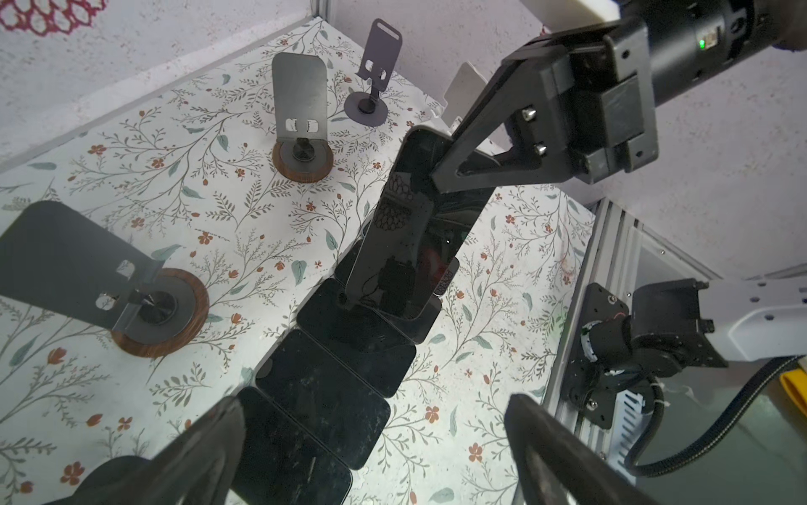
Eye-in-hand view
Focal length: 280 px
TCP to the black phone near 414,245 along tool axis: 14 cm
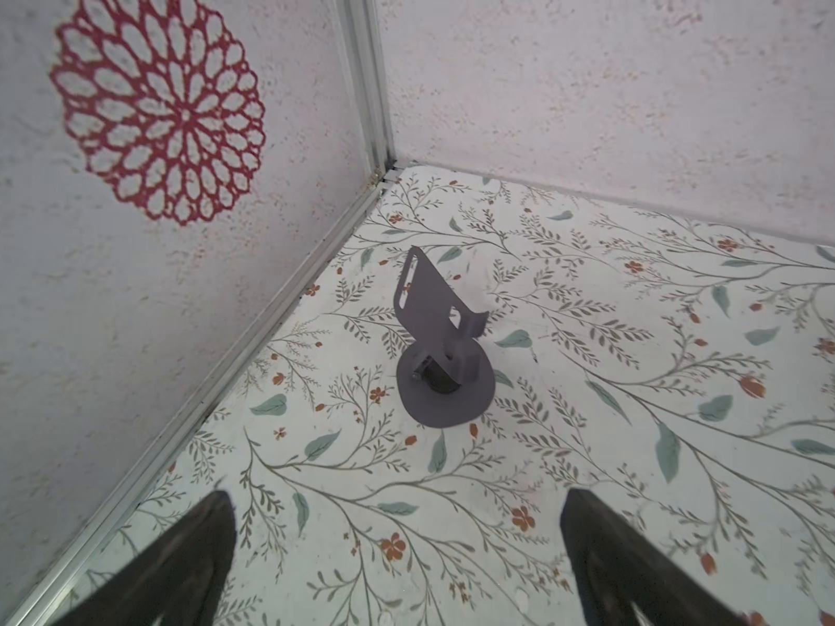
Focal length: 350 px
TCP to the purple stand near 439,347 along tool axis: 14 cm
